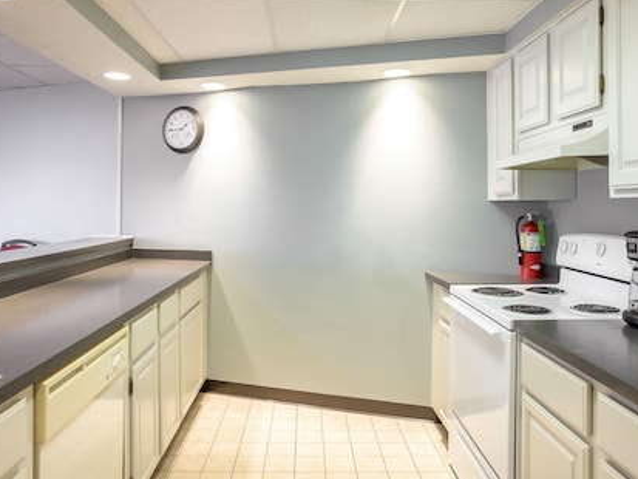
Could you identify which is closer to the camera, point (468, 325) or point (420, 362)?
point (468, 325)

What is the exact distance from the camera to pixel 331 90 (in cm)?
303

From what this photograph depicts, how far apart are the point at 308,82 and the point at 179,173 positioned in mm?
1121

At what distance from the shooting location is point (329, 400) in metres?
3.08

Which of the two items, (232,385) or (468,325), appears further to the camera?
(232,385)

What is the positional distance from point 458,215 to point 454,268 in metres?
0.33

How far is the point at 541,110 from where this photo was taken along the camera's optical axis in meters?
2.14

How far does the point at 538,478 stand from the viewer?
147 cm

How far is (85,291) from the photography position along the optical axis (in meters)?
2.15

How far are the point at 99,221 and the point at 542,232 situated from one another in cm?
315

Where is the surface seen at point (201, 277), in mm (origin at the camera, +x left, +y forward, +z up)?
(781, 3150, -250)

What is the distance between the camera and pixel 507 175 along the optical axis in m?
2.53

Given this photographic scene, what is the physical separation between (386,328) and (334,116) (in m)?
1.42

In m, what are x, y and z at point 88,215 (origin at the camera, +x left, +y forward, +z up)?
(1.78, 3.67, 0.19)

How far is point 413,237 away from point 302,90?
1222 millimetres

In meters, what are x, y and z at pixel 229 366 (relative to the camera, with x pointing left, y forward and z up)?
(0.62, 3.27, -0.88)

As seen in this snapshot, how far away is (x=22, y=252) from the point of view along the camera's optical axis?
240 centimetres

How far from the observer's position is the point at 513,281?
2.49 metres

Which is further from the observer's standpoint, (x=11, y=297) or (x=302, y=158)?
(x=302, y=158)

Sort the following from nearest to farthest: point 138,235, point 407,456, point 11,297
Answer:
point 11,297, point 407,456, point 138,235

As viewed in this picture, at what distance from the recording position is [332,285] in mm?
3070

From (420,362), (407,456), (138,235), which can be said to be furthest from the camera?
(138,235)

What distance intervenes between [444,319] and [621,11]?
1.64 m
